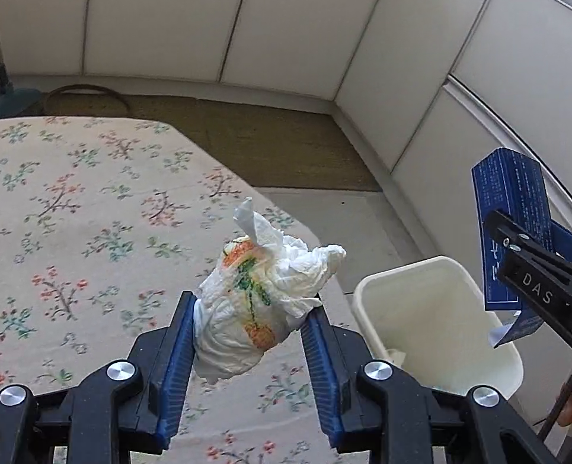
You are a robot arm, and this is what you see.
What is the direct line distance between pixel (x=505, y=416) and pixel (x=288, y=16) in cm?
105.1 cm
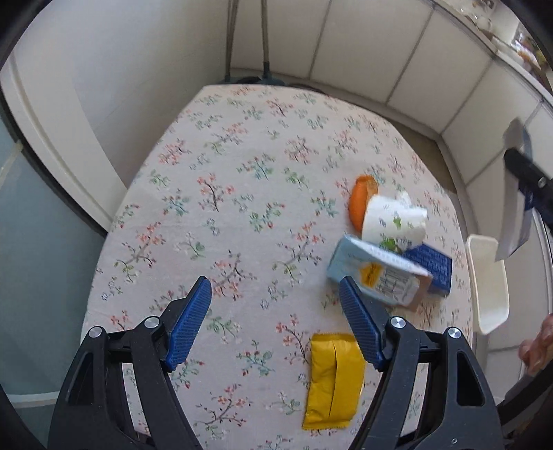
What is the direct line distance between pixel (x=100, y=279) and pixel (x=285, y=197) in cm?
27.5 cm
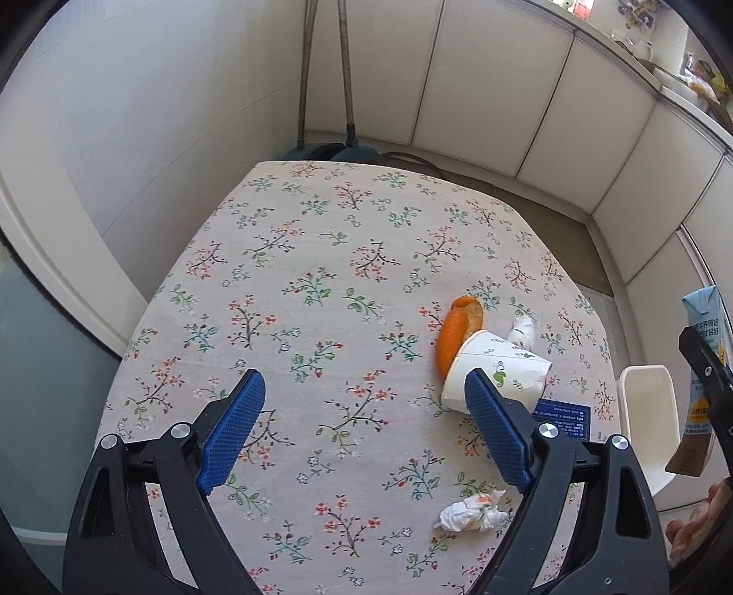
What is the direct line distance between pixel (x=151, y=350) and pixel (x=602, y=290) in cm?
117.3 cm
